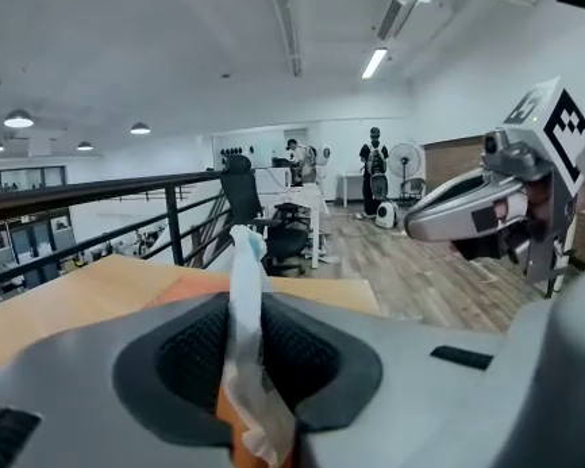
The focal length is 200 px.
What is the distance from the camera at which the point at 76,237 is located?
525.6cm

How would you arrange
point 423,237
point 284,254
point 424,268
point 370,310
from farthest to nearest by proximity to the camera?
point 424,268, point 284,254, point 370,310, point 423,237

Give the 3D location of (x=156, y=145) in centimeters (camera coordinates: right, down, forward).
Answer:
(-397.8, -251.7, 470.8)

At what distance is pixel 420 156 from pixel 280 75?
14.164 ft

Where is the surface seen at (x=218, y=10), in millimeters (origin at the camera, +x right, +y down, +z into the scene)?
(-979, -3406, 1812)

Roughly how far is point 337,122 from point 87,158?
8.047 meters

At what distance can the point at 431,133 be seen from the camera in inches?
168.46

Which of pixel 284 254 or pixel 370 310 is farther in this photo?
pixel 284 254

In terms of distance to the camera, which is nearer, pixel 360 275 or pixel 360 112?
pixel 360 275

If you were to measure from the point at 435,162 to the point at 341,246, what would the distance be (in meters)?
3.651

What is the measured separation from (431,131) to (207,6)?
5.405 m

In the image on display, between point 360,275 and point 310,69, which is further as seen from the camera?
point 310,69

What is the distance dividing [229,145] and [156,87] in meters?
2.639

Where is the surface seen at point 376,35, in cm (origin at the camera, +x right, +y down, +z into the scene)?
(191.1, -374.9, 284.1)

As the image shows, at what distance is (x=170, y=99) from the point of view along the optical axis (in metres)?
4.305

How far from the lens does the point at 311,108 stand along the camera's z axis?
189.79 inches

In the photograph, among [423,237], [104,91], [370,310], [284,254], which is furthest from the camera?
[104,91]

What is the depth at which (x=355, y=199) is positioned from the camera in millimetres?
5405

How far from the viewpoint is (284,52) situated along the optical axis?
338.2cm

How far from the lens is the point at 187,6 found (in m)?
1.531

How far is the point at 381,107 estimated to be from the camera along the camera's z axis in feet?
15.535

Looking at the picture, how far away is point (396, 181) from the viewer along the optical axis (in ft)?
16.571

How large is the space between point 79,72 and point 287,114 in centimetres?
522.5
